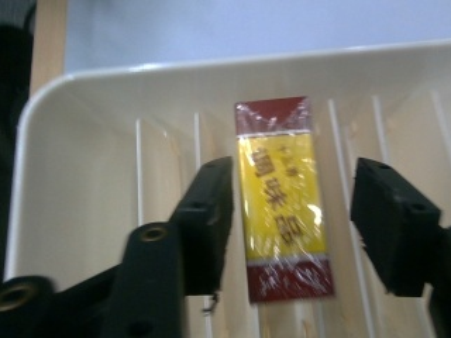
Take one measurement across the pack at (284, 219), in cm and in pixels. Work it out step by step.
Real size: about 5.8 cm
Endpoints: (272, 101), (292, 298)
Size in pixels = sqrt((292 - 272)^2 + (298 - 101)^2) = 198 px
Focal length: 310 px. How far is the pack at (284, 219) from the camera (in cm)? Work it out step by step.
Distance = focal length * real size / size in pixels = 310 * 5.8 / 198 = 9.1 cm
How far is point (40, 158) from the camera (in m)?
0.132
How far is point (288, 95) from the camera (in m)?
0.159
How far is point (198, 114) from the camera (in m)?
0.164
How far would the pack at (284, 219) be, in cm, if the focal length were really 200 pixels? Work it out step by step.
Distance = focal length * real size / size in pixels = 200 * 5.8 / 198 = 5.9 cm
